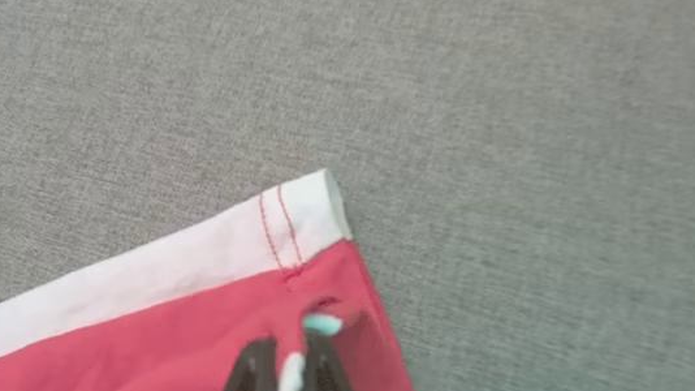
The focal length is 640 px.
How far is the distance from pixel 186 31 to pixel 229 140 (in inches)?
1.57

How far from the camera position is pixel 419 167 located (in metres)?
0.169

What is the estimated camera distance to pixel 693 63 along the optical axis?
6.88 inches

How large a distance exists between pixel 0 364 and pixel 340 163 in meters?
0.100

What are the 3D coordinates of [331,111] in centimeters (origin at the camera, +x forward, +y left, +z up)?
(17.9, 0.5, 2.2)

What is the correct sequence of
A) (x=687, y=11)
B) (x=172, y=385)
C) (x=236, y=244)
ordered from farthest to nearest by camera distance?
(x=687, y=11)
(x=236, y=244)
(x=172, y=385)

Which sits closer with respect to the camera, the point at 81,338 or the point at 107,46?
the point at 81,338

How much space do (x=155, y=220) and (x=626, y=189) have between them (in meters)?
0.118

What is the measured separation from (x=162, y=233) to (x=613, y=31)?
128mm

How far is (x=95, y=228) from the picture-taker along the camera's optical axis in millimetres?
173

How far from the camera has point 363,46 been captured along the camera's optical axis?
18.7 cm

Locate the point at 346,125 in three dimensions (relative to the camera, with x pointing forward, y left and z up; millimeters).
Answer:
(176, 1, 18)

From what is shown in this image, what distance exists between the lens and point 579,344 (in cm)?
14.7

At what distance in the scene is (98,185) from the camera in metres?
0.178

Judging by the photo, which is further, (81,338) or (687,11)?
(687,11)

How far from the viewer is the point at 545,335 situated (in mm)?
148

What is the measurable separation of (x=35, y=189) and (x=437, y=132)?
0.114 m

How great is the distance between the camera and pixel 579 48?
179 millimetres

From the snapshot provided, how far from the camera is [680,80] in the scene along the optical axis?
17.3cm

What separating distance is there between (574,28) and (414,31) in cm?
4.1

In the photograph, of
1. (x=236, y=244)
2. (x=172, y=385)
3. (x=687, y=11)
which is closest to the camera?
(x=172, y=385)

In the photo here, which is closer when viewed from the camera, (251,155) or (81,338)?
(81,338)

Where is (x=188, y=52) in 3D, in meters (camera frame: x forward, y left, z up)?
(0.192, 0.047, 0.041)
